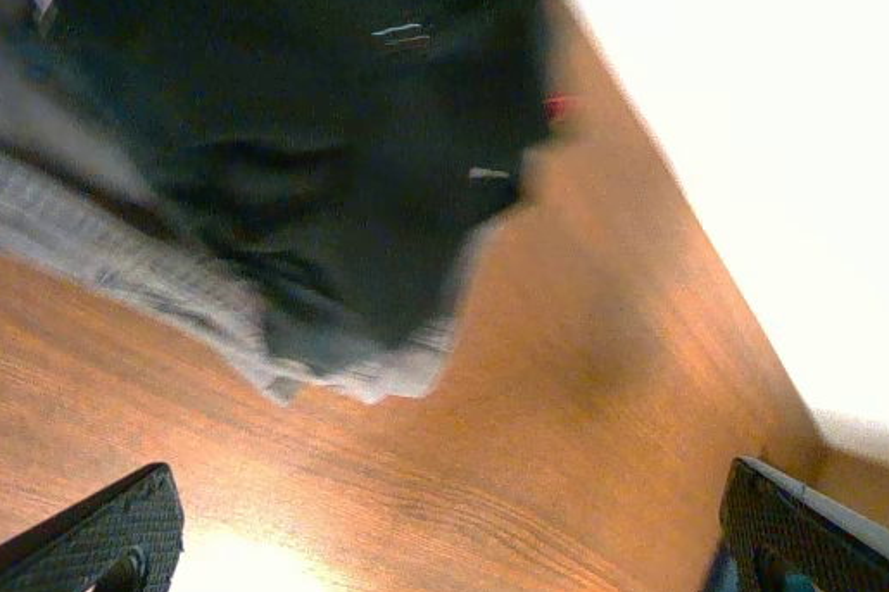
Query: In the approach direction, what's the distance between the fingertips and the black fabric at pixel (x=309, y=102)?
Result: 5.7 in
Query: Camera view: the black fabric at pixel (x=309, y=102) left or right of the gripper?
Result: left
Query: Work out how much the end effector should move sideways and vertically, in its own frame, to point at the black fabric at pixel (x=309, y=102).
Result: left by 2.1 in and up by 1.7 in
